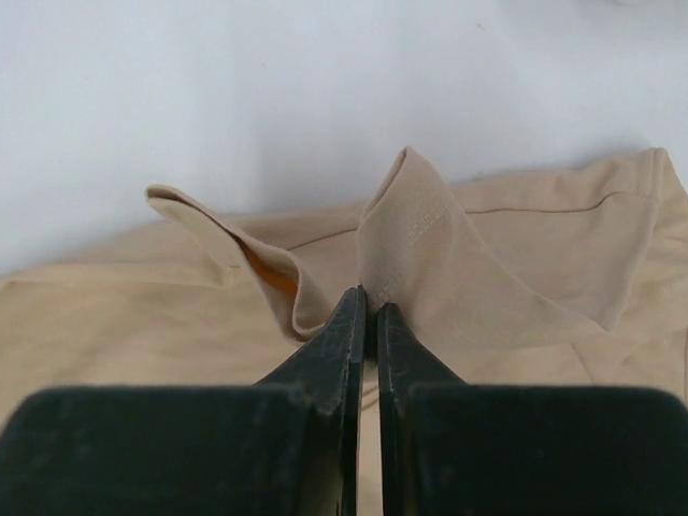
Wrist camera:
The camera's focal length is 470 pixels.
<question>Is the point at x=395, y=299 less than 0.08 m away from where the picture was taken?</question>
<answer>no</answer>
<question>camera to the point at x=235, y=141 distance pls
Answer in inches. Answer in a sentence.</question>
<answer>Looking through the camera, the point at x=235, y=141 is about 11.5 in away.</answer>
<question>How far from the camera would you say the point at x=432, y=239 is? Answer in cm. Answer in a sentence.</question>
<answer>From the lens, the point at x=432, y=239 is about 15.1 cm away.</answer>
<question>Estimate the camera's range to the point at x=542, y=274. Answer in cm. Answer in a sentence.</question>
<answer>The point at x=542, y=274 appears at a camera distance of 25.0 cm.</answer>
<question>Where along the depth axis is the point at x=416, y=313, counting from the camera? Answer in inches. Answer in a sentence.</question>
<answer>The z-distance from the camera to the point at x=416, y=313 is 5.9 in.</answer>
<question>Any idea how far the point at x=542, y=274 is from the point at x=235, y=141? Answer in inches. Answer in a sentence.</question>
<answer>The distance separating the point at x=542, y=274 and the point at x=235, y=141 is roughly 7.8 in.</answer>
